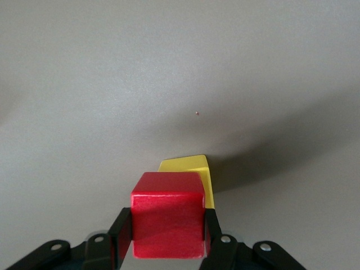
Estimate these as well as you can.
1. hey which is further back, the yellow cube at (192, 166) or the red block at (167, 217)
the yellow cube
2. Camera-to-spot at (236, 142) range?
243 mm
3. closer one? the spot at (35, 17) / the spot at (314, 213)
the spot at (35, 17)
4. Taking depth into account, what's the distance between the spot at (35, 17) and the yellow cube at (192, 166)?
222 mm
